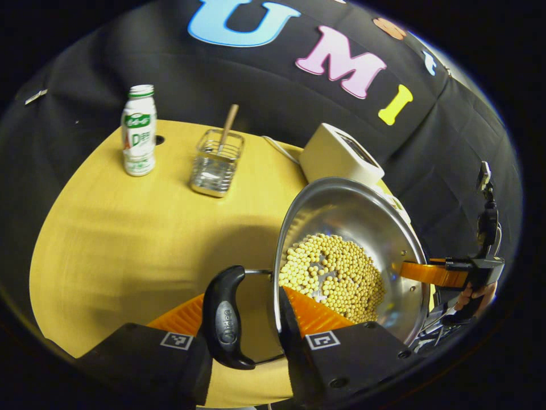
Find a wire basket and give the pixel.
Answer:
[216,162]

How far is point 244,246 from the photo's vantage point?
0.290 metres

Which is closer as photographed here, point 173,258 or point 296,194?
point 173,258

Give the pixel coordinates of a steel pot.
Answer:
[341,210]

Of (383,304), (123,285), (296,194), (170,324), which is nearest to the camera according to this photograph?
(170,324)

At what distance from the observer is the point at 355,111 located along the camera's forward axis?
0.661 metres

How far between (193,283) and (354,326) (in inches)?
8.43

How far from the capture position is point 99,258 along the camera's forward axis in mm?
156

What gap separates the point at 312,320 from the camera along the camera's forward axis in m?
0.085

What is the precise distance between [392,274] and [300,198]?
9.50 inches

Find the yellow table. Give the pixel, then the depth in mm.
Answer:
[114,239], 187 mm

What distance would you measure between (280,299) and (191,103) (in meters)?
0.635

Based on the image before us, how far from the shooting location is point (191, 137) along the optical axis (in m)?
0.440

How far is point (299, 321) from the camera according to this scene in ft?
0.278

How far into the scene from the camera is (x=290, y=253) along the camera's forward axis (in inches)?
7.89

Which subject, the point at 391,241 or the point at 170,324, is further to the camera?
the point at 391,241

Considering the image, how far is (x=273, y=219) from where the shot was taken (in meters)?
0.359

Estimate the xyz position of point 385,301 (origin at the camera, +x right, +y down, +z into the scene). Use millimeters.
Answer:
(192, 174, 215)

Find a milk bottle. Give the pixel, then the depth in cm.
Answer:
[138, 131], 21.4 cm

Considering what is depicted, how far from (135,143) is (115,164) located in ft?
0.354

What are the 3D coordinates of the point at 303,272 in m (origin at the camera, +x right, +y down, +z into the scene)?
(0.038, 0.088, 0.197)
